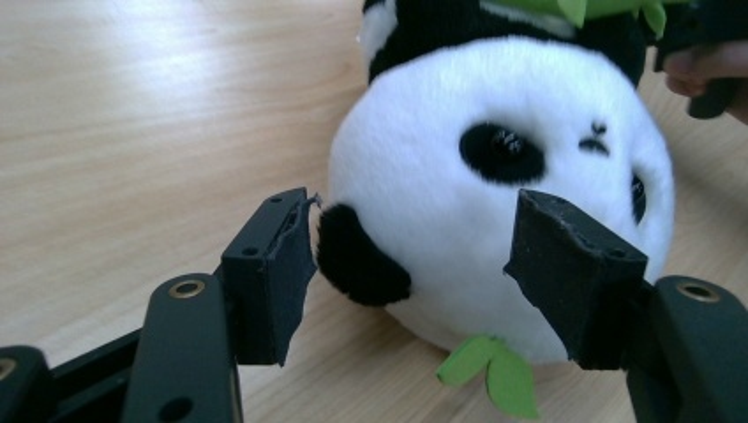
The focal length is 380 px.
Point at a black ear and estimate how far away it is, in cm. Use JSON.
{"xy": [357, 265], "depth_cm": 14.4}
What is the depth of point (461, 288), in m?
0.143
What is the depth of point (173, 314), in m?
0.062
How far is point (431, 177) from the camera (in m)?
0.139
